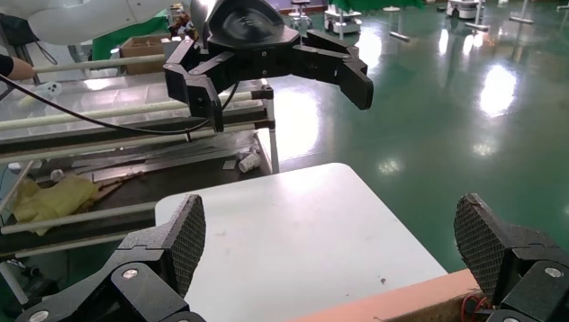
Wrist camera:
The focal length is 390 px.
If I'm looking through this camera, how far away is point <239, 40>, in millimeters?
340 mm
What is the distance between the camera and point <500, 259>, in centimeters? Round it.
11 cm
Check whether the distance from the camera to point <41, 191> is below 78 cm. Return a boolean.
false
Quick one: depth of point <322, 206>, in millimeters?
1090 mm
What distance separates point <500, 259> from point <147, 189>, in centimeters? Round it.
184 cm
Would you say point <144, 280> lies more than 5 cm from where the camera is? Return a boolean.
true
